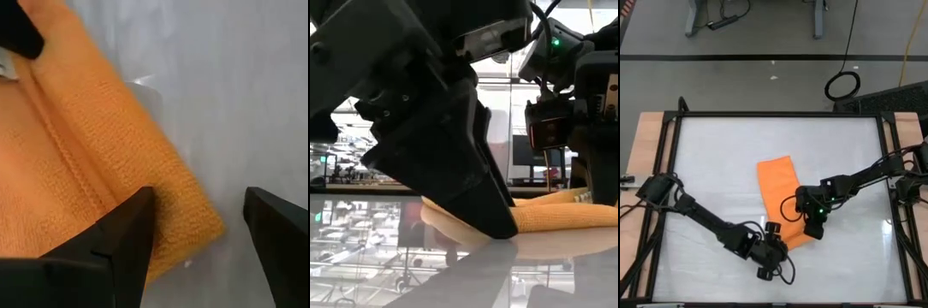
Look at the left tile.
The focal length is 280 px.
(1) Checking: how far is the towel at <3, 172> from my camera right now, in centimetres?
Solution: 12.8cm
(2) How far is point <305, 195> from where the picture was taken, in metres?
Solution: 0.100m
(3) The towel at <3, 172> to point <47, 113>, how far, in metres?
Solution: 0.032m
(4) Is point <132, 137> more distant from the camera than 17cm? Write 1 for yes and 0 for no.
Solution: 0
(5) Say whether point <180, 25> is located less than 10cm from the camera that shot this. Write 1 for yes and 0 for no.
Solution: 0
